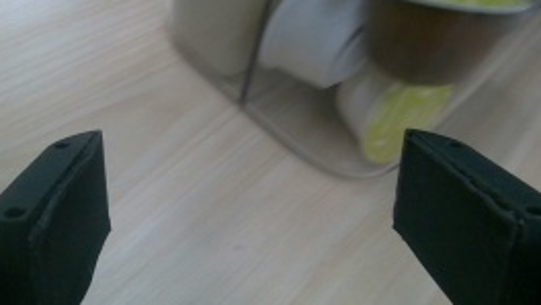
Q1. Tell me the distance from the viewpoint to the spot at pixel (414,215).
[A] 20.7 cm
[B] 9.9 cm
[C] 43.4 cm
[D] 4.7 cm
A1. B

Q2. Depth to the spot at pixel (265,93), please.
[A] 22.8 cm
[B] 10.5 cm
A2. A

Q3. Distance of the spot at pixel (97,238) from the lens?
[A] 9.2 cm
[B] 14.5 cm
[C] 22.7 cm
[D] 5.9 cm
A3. A

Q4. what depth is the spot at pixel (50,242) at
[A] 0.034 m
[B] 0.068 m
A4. B

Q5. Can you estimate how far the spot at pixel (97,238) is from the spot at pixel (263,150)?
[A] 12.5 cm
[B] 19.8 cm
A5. A

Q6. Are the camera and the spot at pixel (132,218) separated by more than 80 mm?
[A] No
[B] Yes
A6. B

